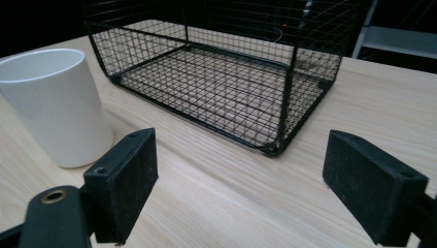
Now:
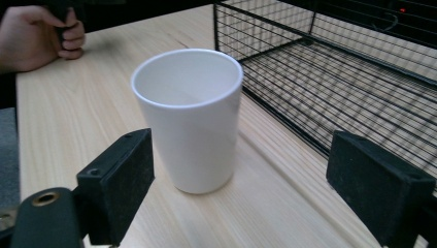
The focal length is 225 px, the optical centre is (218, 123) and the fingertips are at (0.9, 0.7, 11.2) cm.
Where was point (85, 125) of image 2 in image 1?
out of view
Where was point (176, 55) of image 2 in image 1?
[24, 58]
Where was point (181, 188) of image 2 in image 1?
[64, 165]
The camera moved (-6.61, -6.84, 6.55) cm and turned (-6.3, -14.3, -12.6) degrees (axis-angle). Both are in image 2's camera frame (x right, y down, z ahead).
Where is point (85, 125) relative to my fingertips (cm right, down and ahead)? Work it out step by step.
Same point in image 1: out of view, so can't triangulate
Estimated depth ≈ 26.5 cm
Right of the camera = (x - centre x) × depth / focal length = (85 - 218) × 26.5 / 225 = -15.7 cm
Down from the camera = (y - centre y) × depth / focal length = (125 - 123) × 26.5 / 225 = 0.2 cm
From the fingertips = (right, down, depth) - fingertips = (-15.7, 0.2, 26.5) - (0.9, 0.7, 11.2) = (-16.6, -0.5, 15.3) cm
Between the fingers? no
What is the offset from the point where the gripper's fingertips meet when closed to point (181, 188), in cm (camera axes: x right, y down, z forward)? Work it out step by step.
Same point in image 1: (64, 165)
Lens distortion: small
Without the rotation = (64, 165) rotated by (6.3, 14.3, 12.6) degrees = (134, 112)
Disparity in y = 112 - 188 = -76 px
Pixels from centre = 112 - 123 = -11 px
Depth = (focal length × move down - pixels from centre × move ahead) / disparity = (225 × (-6.84) - (-11) × 6.55) / (-76) = (-1539 - (-72.05)) / (-76) = -1466.95 / (-76) = 19.3 cm
Right of the camera = (x - centre x) × depth / focal length = (181 - 218) × 19.3 / 225 = -3.2 cm
Down from the camera = (y - centre y) × depth / focal length = (188 - 123) × 19.3 / 225 = 5.6 cm
From the fingertips = (right, down, depth) - fingertips = (-3.2, 5.6, 19.3) - (0.9, 0.7, 11.2) = (-4.1, 4.9, 8.1) cm
Between the fingers? no
